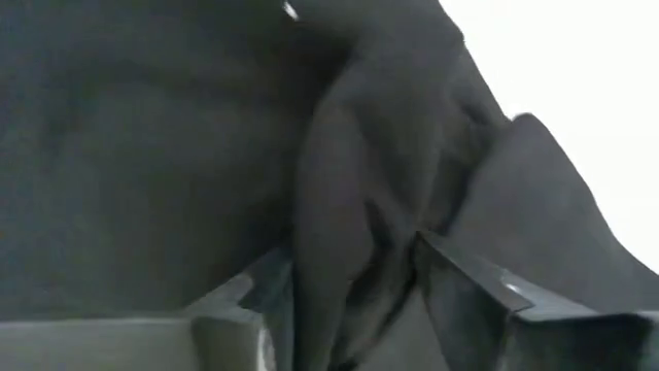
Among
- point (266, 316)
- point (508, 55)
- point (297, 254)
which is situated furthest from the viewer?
point (508, 55)

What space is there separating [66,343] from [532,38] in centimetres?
19.9

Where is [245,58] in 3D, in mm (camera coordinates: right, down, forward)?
(-33, -49, 124)

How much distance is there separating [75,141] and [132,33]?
43 millimetres

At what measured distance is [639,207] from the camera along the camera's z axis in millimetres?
190

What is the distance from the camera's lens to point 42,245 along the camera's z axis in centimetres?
11.4

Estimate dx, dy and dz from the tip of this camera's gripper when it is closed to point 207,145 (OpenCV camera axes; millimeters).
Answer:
(-56, -35, 13)

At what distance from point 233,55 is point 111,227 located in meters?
0.076

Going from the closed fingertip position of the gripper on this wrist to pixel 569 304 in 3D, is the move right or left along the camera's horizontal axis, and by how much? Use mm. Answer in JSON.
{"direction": "right", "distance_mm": 34}

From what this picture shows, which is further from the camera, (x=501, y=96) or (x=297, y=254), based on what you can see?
(x=501, y=96)

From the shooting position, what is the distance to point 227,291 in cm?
6.7

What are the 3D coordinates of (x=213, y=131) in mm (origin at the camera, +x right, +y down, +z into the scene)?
(-44, -21, 123)

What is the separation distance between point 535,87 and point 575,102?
0.082ft

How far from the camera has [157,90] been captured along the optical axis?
12.0cm

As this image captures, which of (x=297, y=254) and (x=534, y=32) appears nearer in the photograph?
(x=297, y=254)

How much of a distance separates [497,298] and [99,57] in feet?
0.463

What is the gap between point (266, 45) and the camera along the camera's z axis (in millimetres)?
124

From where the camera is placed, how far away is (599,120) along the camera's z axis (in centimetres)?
17.5

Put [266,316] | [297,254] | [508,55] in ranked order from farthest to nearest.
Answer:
[508,55] > [297,254] > [266,316]

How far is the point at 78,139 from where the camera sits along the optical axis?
116 mm

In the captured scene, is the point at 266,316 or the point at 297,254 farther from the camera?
the point at 297,254

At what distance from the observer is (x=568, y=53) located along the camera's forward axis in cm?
16.5

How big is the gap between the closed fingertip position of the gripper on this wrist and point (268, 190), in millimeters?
43

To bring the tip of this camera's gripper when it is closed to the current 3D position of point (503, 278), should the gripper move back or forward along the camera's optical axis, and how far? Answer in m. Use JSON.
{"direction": "back", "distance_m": 0.039}

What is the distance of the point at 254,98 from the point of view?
12.6 centimetres

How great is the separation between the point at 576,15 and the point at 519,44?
3.3 cm

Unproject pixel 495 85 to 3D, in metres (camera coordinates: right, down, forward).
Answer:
(0.080, -0.050, 0.161)
